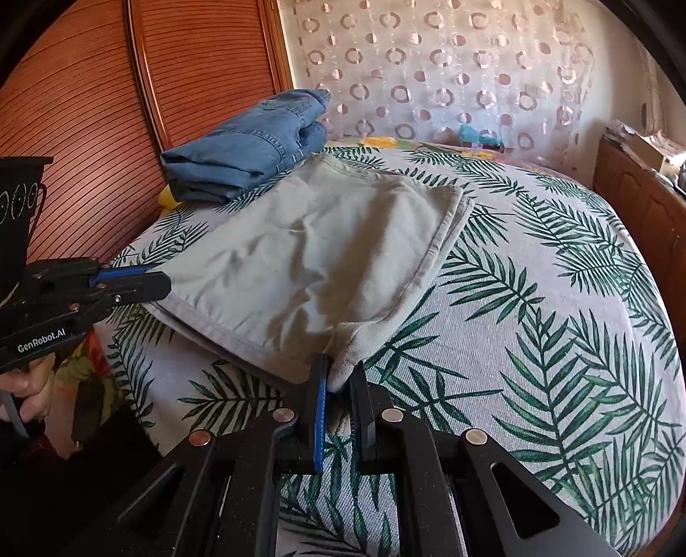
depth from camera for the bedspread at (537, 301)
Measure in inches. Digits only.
6.8

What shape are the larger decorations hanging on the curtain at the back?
Round rings

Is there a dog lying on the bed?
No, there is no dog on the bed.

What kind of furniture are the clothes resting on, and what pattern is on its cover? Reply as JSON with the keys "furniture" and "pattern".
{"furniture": "bed", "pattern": "green leaves"}

